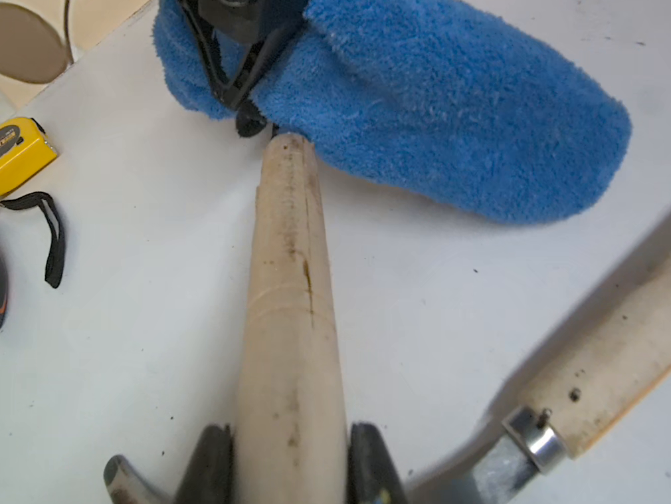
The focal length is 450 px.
Next: overall length of the blue cloth near [432, 102]. Give it in millimetres.
121

For this photo, is the yellow tape measure near [15, 151] or the blue cloth near [432, 102] closer to the camera?
blue cloth

